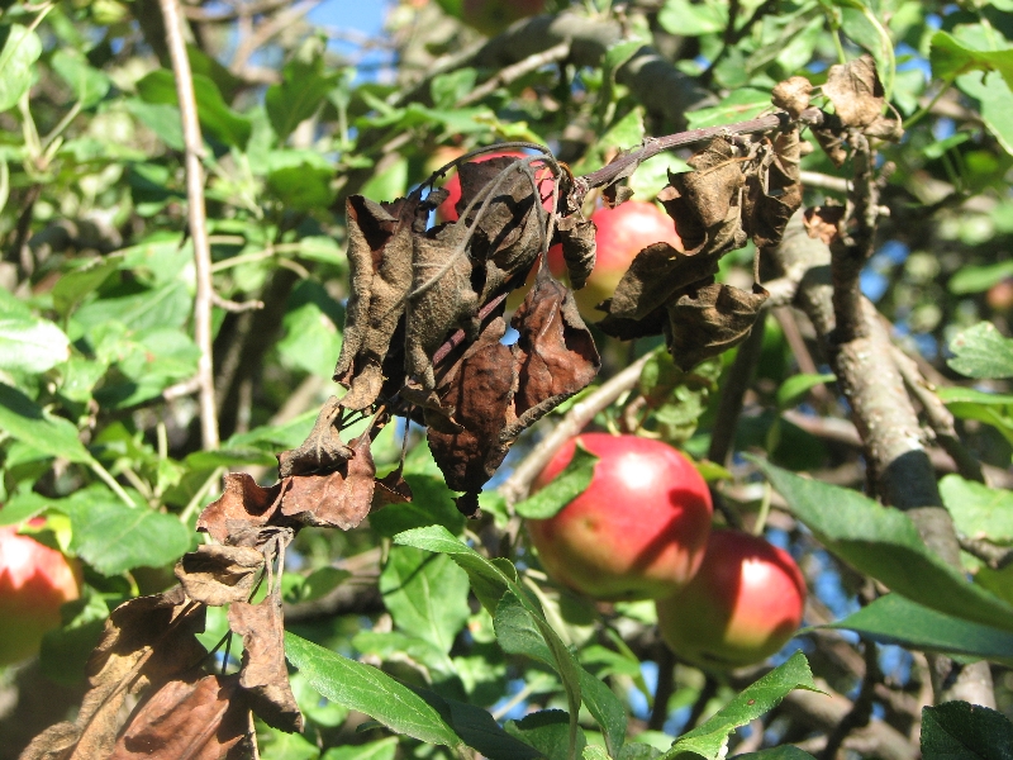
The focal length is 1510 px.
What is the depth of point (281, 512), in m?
0.447
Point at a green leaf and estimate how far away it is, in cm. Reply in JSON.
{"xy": [369, 692], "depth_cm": 47.5}
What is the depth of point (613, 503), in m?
0.706
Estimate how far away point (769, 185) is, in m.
0.516
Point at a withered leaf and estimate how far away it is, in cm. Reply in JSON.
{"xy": [375, 291], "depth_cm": 45.9}
